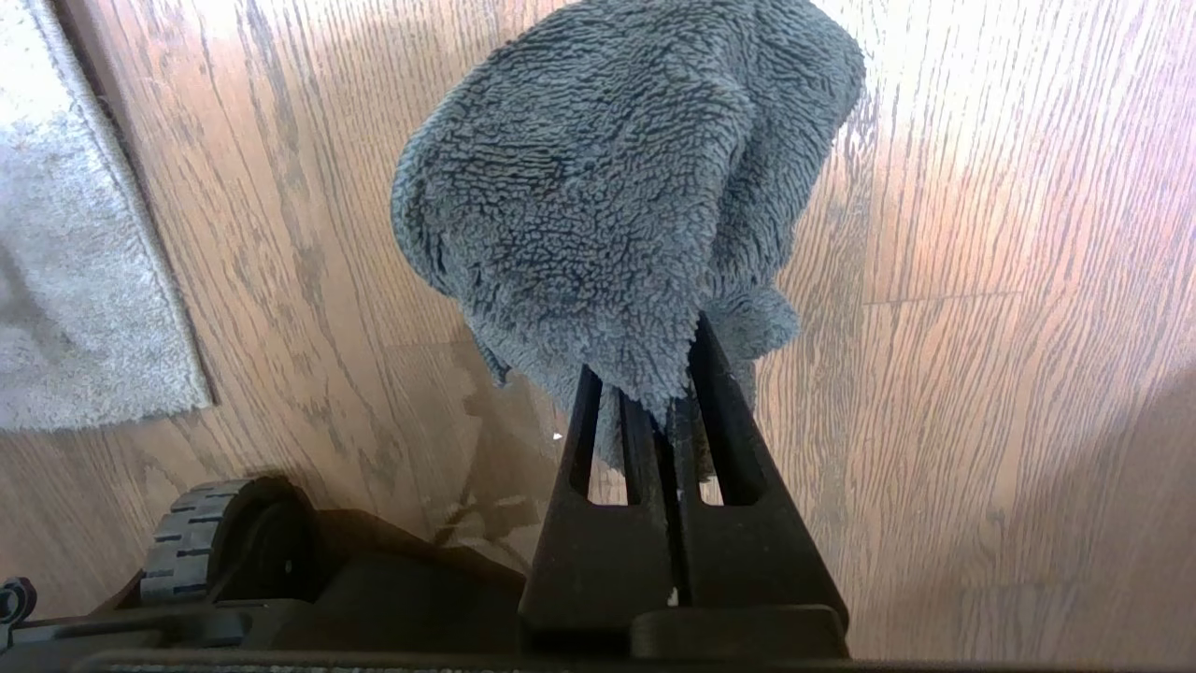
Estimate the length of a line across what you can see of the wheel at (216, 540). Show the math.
Actual size ≈ 13.1 cm
Edges: (152, 544), (314, 535)
Size in the image = √((314 - 152)² + (544 - 535)²) = 162 px
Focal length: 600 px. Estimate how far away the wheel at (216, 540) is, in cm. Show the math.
Depth = focal length × actual size / size in the image = 600 × 13.1 / 162 = 48.5 cm
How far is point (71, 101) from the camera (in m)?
0.393
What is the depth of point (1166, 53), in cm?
40.6
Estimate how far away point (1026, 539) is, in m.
0.561
